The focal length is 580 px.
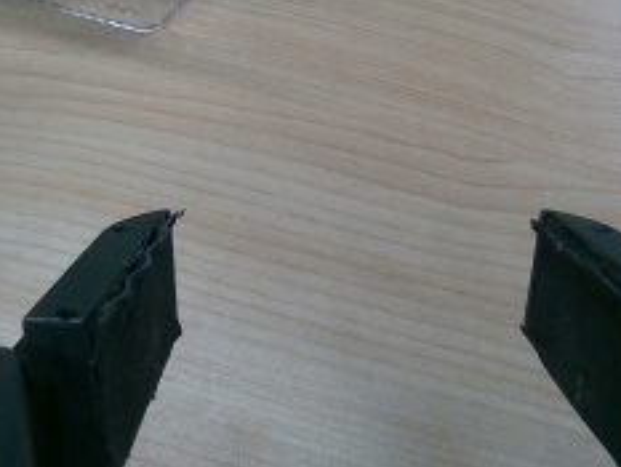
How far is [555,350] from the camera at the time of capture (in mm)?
95

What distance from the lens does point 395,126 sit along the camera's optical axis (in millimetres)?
190

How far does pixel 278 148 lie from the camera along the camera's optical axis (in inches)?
7.25

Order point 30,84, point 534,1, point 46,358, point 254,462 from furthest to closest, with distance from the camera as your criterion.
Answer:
point 534,1 > point 30,84 > point 254,462 > point 46,358

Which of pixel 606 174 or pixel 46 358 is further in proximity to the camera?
pixel 606 174

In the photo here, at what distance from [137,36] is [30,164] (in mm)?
67

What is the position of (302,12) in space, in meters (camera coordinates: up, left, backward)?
(0.087, 0.003, -0.223)

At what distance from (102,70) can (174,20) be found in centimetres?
3.6

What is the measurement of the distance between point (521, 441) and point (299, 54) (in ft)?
0.475

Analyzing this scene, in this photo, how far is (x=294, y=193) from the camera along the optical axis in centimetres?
17.4

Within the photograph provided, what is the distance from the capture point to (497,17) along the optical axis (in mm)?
222

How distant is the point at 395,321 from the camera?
0.497 ft

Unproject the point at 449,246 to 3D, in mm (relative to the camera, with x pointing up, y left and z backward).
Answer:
(-4, -39, -164)

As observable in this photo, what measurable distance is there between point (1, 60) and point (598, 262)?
0.209 metres

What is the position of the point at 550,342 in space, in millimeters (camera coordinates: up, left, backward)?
(-18, -40, -97)

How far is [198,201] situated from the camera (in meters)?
0.172

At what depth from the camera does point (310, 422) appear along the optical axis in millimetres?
137

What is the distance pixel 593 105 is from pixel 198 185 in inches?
5.29

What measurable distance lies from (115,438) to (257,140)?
12.7 centimetres

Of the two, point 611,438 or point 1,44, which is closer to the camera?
point 611,438

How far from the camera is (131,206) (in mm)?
171

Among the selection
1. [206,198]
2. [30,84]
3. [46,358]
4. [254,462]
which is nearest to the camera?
[46,358]

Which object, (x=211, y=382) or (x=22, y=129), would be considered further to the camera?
(x=22, y=129)
